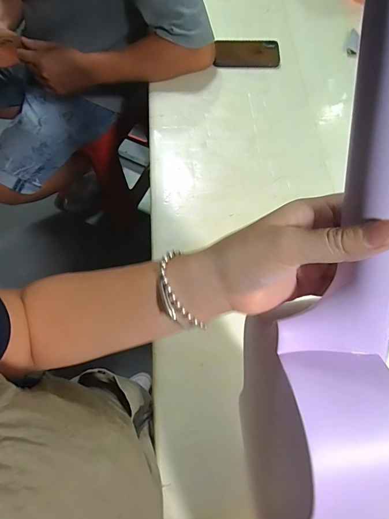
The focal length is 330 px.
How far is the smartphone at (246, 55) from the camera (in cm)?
69.2
